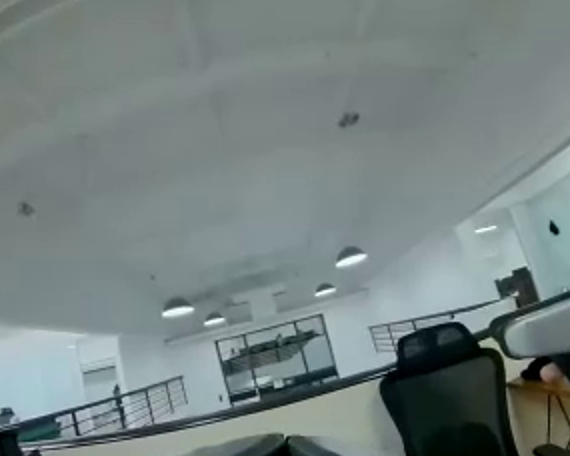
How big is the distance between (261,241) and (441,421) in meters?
4.775

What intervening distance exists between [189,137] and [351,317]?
6068 mm

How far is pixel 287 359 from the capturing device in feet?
23.630

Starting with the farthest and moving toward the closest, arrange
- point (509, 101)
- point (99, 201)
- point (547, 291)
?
point (547, 291)
point (99, 201)
point (509, 101)

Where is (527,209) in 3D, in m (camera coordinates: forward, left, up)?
(4.458, -4.131, 0.484)

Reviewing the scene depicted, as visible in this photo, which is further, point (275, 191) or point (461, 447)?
point (275, 191)

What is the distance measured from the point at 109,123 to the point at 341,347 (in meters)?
6.860

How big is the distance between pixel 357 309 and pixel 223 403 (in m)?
4.293

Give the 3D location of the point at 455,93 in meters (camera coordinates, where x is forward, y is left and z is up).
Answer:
(3.215, -1.941, 1.627)

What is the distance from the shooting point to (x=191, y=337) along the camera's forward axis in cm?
731.9

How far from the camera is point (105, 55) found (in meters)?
2.112

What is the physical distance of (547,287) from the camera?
12.810ft

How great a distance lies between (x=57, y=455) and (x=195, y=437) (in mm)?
759

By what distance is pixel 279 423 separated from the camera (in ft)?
3.701

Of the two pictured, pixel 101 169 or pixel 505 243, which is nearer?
pixel 101 169

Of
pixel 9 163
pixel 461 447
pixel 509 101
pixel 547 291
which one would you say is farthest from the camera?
pixel 547 291

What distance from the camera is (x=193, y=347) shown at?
7176 mm

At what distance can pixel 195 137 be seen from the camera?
3.197 meters

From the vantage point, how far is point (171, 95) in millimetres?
2684

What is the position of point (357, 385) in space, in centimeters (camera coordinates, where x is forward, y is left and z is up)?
(120.2, -32.9, -69.2)

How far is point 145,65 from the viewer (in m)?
2.338

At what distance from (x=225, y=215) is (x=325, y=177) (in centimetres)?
160.4

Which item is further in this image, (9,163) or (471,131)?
(471,131)
